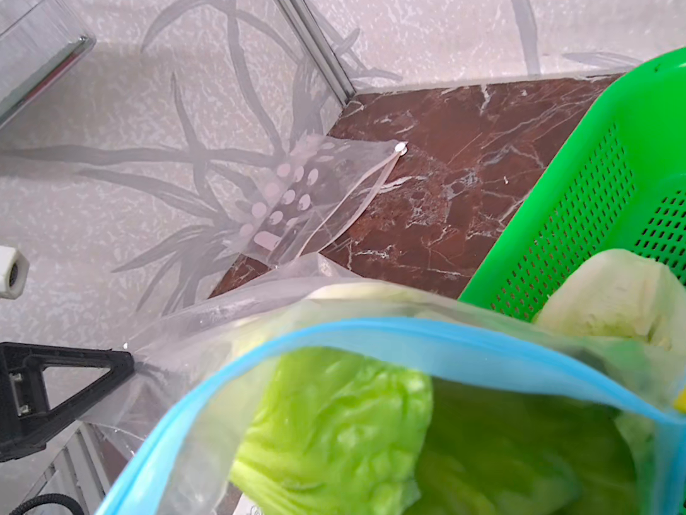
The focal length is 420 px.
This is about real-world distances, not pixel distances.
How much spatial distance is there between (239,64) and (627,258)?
680 mm

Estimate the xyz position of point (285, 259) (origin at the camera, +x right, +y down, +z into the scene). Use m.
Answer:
(-0.082, 0.006, 0.618)

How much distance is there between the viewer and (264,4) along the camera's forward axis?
772 mm

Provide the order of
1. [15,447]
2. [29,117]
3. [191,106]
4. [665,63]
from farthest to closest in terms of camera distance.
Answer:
1. [191,106]
2. [29,117]
3. [665,63]
4. [15,447]

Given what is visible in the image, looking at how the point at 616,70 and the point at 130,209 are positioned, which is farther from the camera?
the point at 130,209

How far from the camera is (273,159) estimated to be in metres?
0.835

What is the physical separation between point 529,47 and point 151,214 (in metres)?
0.609

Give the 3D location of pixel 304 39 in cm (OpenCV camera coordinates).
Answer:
(-6.8, -36.5, 81.8)

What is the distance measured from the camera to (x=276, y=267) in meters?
0.625

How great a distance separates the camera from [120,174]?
0.683 m

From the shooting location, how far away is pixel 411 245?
51.6 cm

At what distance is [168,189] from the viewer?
72.8cm

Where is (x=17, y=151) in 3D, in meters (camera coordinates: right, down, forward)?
(-0.430, -0.128, 0.605)

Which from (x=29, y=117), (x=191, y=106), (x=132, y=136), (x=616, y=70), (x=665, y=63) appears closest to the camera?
(x=665, y=63)

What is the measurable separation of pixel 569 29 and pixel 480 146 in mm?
162

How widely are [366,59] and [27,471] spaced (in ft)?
2.771

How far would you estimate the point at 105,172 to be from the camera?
0.671 metres

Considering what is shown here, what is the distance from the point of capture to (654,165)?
365 mm

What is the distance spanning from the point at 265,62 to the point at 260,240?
317 millimetres

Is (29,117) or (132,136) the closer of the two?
(29,117)

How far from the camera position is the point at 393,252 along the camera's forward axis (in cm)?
52.6

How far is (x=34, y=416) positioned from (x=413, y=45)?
665mm

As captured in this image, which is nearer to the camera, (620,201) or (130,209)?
(620,201)
